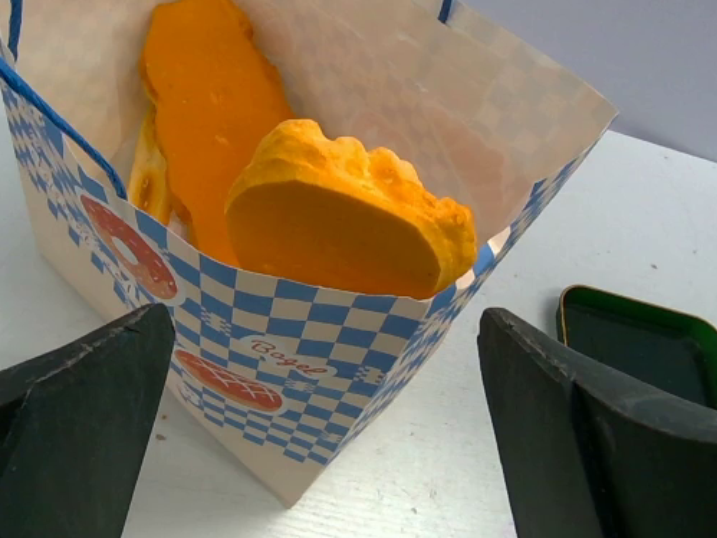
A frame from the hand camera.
- Tell which is farther away: the checked paper bag at (283,366) or pixel (283,110). Return JSON.
- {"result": "pixel (283,110)"}
- How far off is the orange loaf at (211,94) from whoever took this picture (cm)? Return JSON.
- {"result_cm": 34.8}
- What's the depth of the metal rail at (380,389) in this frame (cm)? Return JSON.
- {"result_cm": null}
